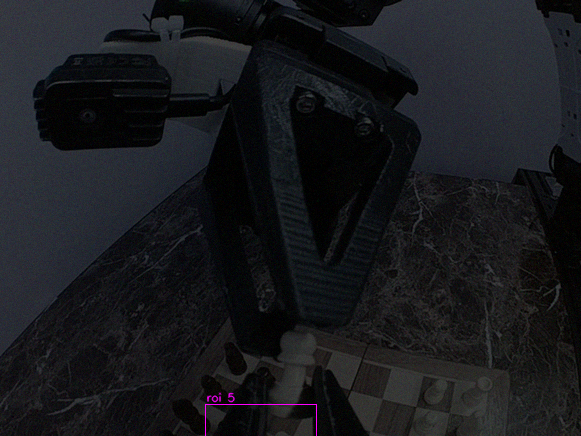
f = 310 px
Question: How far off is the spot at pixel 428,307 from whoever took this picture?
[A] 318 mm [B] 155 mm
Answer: [A] 318 mm

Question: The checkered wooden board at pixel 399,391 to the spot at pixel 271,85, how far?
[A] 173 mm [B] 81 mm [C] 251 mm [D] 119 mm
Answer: [C] 251 mm

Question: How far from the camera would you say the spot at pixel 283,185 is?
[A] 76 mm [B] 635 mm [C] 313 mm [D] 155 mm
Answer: [A] 76 mm

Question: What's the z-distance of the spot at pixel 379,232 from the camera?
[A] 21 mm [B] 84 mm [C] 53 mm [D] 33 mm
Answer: [B] 84 mm

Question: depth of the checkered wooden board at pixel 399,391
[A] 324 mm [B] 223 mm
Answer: [B] 223 mm

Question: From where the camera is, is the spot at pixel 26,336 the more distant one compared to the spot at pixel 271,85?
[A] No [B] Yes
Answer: [B] Yes

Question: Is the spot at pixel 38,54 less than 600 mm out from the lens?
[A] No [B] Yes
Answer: [B] Yes

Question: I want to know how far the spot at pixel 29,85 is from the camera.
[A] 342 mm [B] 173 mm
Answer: [A] 342 mm

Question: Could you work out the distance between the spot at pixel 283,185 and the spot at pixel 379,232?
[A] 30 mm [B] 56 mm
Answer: [A] 30 mm

